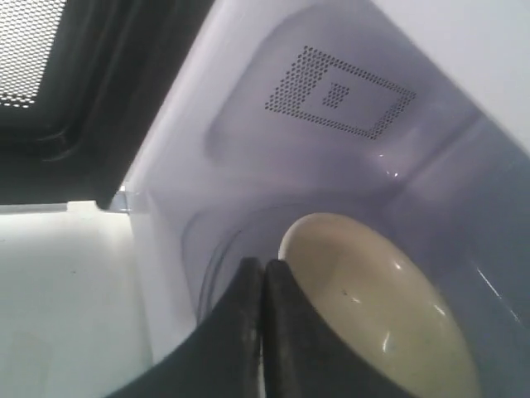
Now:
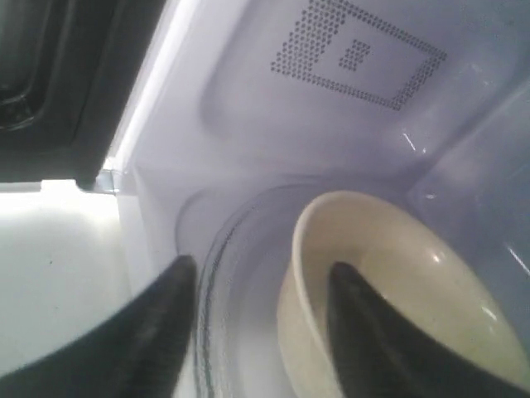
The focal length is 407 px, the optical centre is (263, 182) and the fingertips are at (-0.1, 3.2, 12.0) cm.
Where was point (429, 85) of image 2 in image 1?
[401, 119]
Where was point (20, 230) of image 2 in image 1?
[49, 244]
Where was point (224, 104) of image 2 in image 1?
[226, 138]
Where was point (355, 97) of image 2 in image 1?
[337, 129]
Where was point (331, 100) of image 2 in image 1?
[317, 132]
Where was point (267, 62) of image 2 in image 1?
[261, 103]
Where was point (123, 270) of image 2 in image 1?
[135, 278]
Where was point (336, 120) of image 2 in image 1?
[321, 148]
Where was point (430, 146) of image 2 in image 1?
[402, 170]
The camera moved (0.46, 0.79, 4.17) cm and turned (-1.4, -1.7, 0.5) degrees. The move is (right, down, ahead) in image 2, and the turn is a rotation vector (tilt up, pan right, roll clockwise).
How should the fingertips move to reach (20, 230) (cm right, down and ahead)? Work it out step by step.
In image 1: (49, 244)
Lens distortion: small
Without the rotation = (49, 244) rotated by (1.4, 1.7, -0.5) degrees = (65, 235)
Parallax in x = 65 - 20 = 45 px
Pixels from centre = 65 - 263 = -198 px
Depth = (focal length * move right - pixels from centre * move ahead) / parallax = (407 * 0.46 - (-198) * 4.17) / 45 = (187.22 - (-825.66)) / 45 = 1012.88 / 45 = 22.5 cm
Right of the camera ~ -13.3 cm
Down from the camera ~ 2.6 cm
From the fingertips = (right, down, depth) - fingertips = (-13.3, 2.6, 22.5) - (-0.1, 3.2, 12.0) = (-13.2, -0.6, 10.5) cm
Between the fingers? no
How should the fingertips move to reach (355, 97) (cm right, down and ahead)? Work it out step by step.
In image 1: (337, 129)
Lens distortion: small
Without the rotation = (337, 129) rotated by (1.4, 1.7, -0.5) degrees = (349, 118)
Parallax in y = 118 - 97 = 21 px
Pixels from centre = 118 - 182 = -64 px
Depth = (focal length * move down - pixels from centre * move ahead) / parallax = (407 * 0.79 - (-64) * 4.17) / 21 = (321.53 - (-266.88)) / 21 = 588.41 / 21 = 28.0 cm
Right of the camera = (x - centre x) * depth / focal length = (355 - 263) * 28.0 / 407 = 6.3 cm
Down from the camera = (y - centre y) * depth / focal length = (97 - 182) * 28.0 / 407 = -5.8 cm
From the fingertips = (right, down, depth) - fingertips = (6.3, -5.8, 28.0) - (-0.1, 3.2, 12.0) = (6.4, -9.0, 16.0) cm
Between the fingers? no
